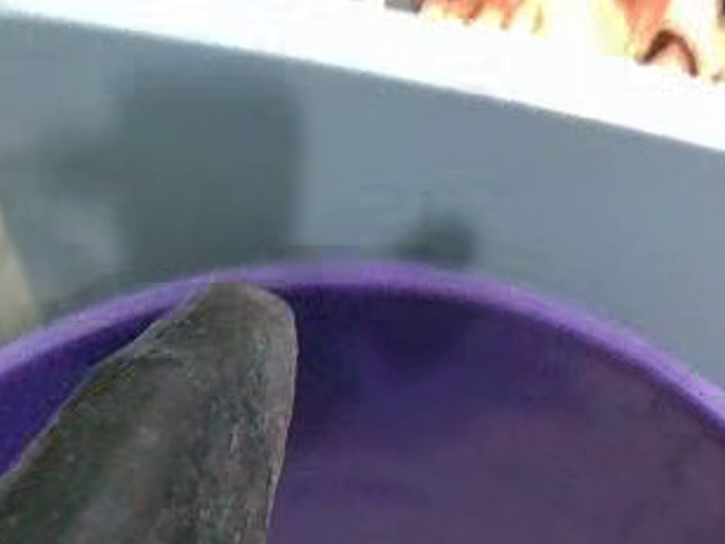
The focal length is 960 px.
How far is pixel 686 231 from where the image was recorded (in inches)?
11.03

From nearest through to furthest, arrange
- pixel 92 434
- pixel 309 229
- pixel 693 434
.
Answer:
pixel 92 434 < pixel 693 434 < pixel 309 229

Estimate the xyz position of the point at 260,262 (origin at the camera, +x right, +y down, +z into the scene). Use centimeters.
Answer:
(-3.4, -0.3, 33.7)

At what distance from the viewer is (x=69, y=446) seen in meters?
0.072

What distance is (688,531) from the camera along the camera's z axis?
0.279 m

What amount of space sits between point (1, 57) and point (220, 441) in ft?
0.864

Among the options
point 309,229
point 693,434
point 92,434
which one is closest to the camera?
point 92,434

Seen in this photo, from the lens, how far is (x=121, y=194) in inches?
13.19

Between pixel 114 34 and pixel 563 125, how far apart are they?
0.135 meters

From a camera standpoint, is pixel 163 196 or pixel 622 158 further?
pixel 163 196

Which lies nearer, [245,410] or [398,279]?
[245,410]

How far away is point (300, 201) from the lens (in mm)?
315

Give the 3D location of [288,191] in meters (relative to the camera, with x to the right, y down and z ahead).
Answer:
(-0.023, -0.026, 0.314)

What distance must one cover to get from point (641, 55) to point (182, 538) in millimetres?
612

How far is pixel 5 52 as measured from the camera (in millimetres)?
309

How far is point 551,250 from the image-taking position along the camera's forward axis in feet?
0.981

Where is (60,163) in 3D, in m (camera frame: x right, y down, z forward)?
(-0.099, -0.036, 0.334)

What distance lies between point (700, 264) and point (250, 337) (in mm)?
225

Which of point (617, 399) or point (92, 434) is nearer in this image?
point (92, 434)

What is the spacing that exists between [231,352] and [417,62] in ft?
0.662

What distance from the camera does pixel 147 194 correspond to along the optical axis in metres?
0.332

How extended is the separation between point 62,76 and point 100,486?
0.861 feet

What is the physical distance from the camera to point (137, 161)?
32.2cm
